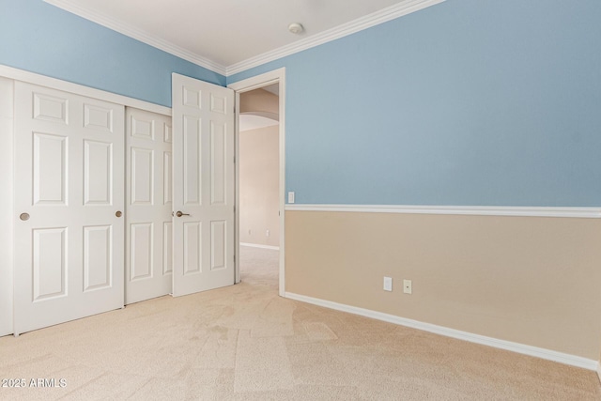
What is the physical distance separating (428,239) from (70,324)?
2.95 meters

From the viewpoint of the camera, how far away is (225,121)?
3.69m

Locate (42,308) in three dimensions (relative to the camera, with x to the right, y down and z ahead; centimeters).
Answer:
(-202, 85, 243)

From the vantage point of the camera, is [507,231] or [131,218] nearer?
[507,231]

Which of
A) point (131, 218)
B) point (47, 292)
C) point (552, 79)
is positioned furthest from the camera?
point (131, 218)

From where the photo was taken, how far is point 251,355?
2.01 m

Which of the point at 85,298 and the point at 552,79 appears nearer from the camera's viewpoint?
the point at 552,79

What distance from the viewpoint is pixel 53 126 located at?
8.11 feet

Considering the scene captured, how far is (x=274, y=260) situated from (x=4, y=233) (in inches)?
145

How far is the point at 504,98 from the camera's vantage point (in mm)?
2156

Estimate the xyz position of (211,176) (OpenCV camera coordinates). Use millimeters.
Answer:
(-1015, -279, 3555)

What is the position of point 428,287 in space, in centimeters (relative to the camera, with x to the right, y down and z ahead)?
(101, 69, 245)

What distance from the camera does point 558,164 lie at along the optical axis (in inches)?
78.3

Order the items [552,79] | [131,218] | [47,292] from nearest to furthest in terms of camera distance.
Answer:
[552,79]
[47,292]
[131,218]

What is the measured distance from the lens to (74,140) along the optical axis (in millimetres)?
2592

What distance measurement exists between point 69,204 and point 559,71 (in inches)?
146

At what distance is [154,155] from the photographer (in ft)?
10.6

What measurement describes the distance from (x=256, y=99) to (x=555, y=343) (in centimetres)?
416

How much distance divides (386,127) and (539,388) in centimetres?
200

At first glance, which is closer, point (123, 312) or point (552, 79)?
point (552, 79)

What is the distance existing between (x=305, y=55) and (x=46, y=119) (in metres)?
2.32

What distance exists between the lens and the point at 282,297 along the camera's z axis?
3.28m

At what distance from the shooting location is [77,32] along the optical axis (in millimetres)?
2602
